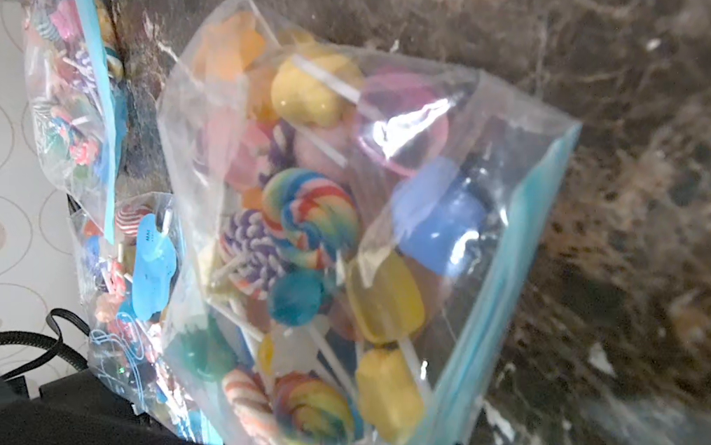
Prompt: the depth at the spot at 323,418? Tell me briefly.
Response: About 0.137 m from the camera.

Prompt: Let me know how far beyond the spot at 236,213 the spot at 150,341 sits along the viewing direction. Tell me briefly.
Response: Around 0.167 m deeper.

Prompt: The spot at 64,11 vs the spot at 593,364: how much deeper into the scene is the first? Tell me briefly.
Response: It's 0.209 m deeper.

